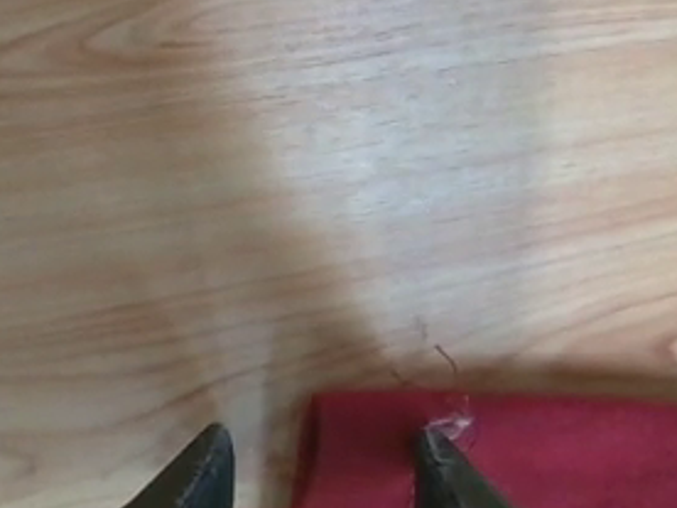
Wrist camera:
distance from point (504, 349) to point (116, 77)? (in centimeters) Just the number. 7.5
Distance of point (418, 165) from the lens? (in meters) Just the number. 0.134
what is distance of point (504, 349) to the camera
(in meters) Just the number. 0.155
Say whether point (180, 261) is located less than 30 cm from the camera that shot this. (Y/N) Y.
